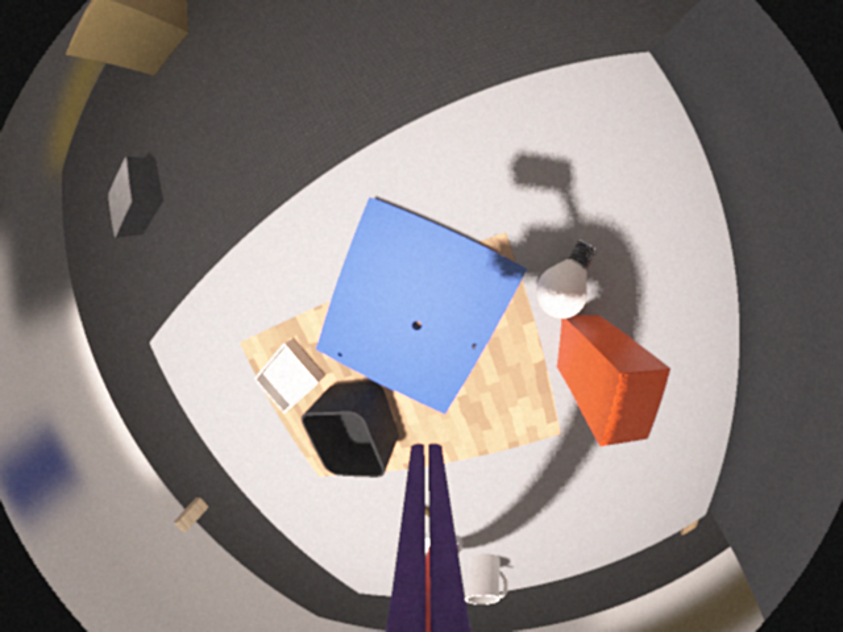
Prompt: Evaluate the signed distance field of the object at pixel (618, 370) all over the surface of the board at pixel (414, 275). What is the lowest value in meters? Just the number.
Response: 0.069

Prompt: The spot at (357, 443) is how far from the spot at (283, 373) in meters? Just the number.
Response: 0.162

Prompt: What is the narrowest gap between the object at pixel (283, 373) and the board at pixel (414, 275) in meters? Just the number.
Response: 0.032

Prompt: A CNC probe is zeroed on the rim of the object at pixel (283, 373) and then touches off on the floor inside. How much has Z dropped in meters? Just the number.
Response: 0.021

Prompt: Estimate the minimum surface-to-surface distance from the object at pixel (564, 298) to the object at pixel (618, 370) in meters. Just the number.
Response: 0.007

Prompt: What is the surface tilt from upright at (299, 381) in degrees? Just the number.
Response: 90

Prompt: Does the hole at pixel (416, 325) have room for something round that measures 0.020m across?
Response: no

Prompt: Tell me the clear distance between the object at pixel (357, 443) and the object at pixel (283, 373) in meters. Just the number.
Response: 0.015

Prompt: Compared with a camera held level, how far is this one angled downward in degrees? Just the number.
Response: 72

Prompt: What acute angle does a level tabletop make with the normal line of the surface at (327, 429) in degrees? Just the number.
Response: 0

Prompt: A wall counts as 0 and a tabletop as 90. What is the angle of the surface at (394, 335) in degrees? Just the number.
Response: 90

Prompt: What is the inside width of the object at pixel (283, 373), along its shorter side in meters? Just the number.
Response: 0.070

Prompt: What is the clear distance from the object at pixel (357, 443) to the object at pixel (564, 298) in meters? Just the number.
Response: 0.231

